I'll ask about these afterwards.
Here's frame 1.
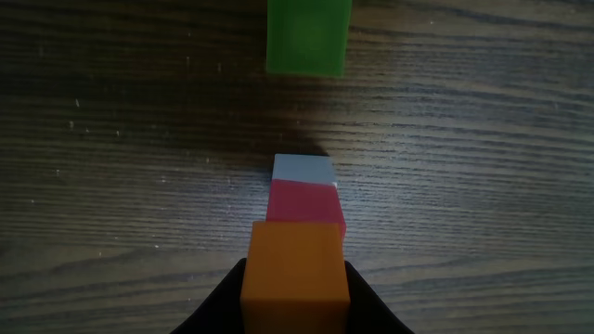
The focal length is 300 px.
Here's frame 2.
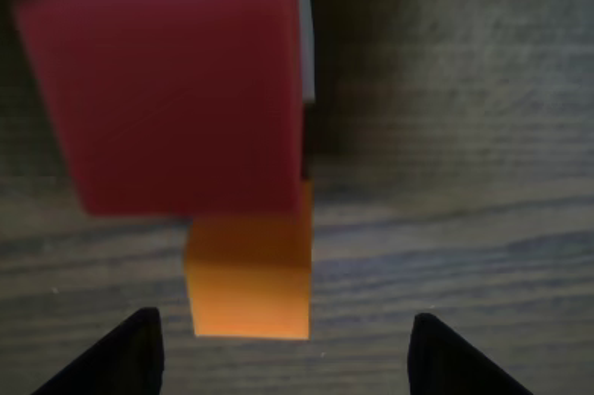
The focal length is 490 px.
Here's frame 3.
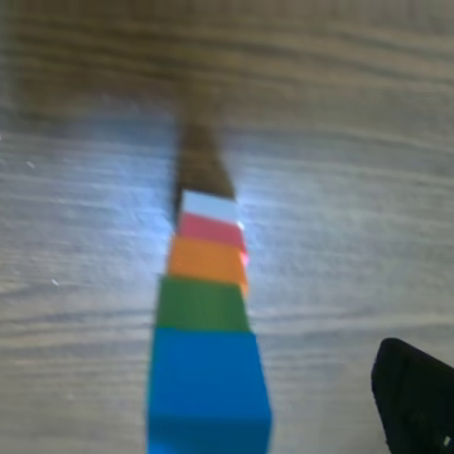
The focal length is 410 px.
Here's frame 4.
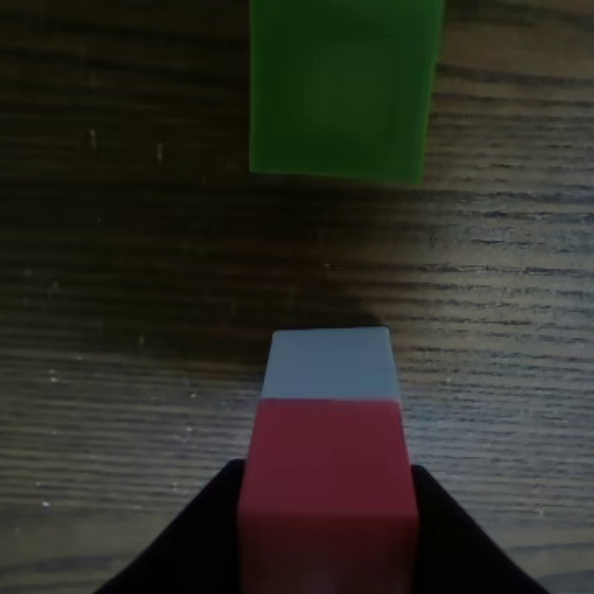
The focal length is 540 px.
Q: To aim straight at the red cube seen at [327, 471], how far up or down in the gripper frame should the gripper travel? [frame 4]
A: 1.5 centimetres up
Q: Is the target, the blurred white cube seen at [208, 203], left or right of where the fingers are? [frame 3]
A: right
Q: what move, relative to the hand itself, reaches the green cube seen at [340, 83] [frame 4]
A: 0.2 centimetres right, 6.9 centimetres up and 0.8 centimetres forward
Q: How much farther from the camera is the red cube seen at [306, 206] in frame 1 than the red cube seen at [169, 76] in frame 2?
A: 5.9 centimetres
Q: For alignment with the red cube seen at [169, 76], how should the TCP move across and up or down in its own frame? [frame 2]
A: 0.9 centimetres left and 6.1 centimetres up
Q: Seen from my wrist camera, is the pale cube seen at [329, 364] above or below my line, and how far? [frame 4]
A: 1.5 centimetres up
